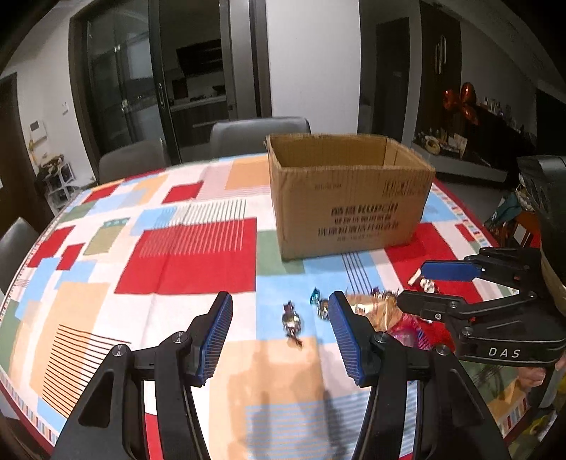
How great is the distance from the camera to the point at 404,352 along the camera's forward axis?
0.06 meters

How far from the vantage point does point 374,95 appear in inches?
107.44

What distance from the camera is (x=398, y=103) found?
86.23 inches

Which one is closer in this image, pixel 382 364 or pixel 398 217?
pixel 382 364

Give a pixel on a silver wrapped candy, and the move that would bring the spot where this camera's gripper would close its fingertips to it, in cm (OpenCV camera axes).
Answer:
(292, 322), offset (1.4, 6.1, 11.3)

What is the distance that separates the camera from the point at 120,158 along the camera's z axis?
680 millimetres

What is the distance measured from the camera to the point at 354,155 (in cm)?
36.9

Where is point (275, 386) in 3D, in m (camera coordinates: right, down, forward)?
(-0.005, 0.159, 0.200)

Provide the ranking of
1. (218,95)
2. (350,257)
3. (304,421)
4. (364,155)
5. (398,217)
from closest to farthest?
(304,421) → (398,217) → (350,257) → (364,155) → (218,95)

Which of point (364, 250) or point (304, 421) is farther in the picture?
point (364, 250)

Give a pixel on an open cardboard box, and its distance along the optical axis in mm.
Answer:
(350, 198), 262 mm

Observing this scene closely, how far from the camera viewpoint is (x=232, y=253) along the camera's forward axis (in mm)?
353

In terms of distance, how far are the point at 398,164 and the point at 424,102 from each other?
2.47 meters

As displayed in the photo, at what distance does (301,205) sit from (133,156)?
0.81 meters

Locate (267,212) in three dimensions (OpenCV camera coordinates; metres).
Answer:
(-0.026, -0.057, 0.434)

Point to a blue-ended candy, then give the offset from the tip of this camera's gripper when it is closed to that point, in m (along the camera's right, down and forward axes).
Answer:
(316, 299), offset (0.047, 0.042, 0.144)

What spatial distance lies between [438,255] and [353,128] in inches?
52.00

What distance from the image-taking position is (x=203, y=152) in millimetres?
2884

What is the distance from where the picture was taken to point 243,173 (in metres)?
0.58

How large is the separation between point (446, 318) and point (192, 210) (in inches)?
19.11
